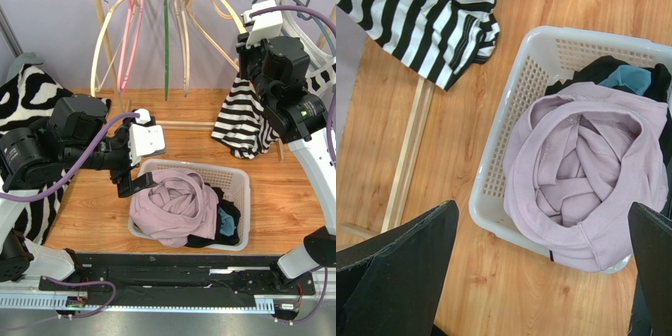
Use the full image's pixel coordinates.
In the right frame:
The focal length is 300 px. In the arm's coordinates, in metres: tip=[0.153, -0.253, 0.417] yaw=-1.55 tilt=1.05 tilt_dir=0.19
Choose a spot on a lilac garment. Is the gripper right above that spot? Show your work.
Lilac garment: at (585, 175)
Where the gripper would land: (593, 214)
Error right in the image ≈ -0.010 m
Error up in the image ≈ 0.045 m
Image right, in the arm's axes = (cos(yaw), sin(yaw)) = (cos(-1.55), sin(-1.55)) = (0.021, -1.000)
Image up, in the arm's axes = (-sin(yaw), cos(yaw)) = (1.000, 0.021)
Move = error right × image right + error up × image up = -0.010 × (0.021, -1.000) + 0.045 × (1.000, 0.021) = (0.045, 0.011) m
Target = tip + move = (0.153, -0.253) + (0.045, 0.011) = (0.198, -0.242) m
Length of the move = √(0.045² + 0.011²) = 0.046 m
Lined up (within 0.02 m)? 0.046 ≥ 0.02, so no
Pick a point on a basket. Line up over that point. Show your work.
Basket: at (522, 84)
Where the gripper would land: (593, 214)
Error right in the image ≈ -0.132 m
Error up in the image ≈ 0.222 m
Image right, in the arm's axes = (cos(yaw), sin(yaw)) = (cos(-1.55), sin(-1.55)) = (0.021, -1.000)
Image up, in the arm's axes = (-sin(yaw), cos(yaw)) = (1.000, 0.021)
Move = error right × image right + error up × image up = -0.132 × (0.021, -1.000) + 0.222 × (1.000, 0.021) = (0.219, 0.137) m
Target = tip + move = (0.153, -0.253) + (0.219, 0.137) = (0.372, -0.116) m
Length of the move = √(0.219² + 0.137²) = 0.258 m
Lined up to begin with (within 0.02 m)? 0.258 ≥ 0.02, so no
